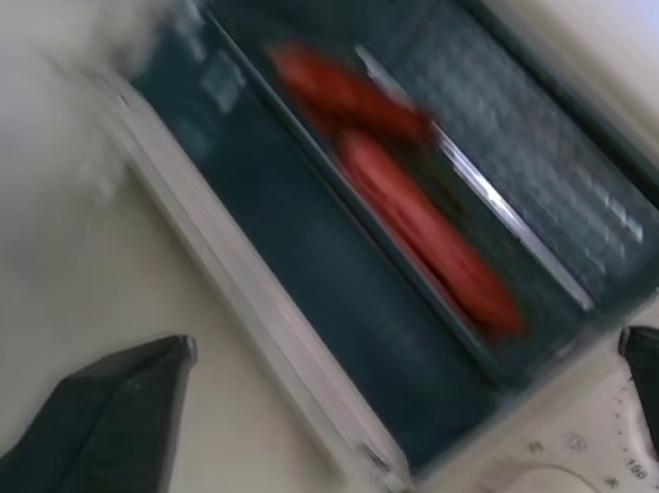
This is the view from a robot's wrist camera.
Question: I'd like the distance from the camera to pixel (653,63). Give it in centimeters.
Answer: 16.6

Question: I'd like the distance from the camera to pixel (576,30). Give it in centimeters.
Answer: 17.7

Question: I'd like the distance from the camera to pixel (617,70). Give it in centimeters.
Answer: 17.1

Question: I'd like the distance from the camera to pixel (511,410). Give it in centimeters.
Answer: 19.9

Question: I'd like the distance from the camera to pixel (199,57). Give it in centimeters.
Answer: 31.2

Question: I'd like the distance from the camera to pixel (569,372). Give it in centimeters.
Answer: 18.5

Question: how far away is pixel (368,432) from the camera in this shot
Give it in centimeters.
Answer: 23.5

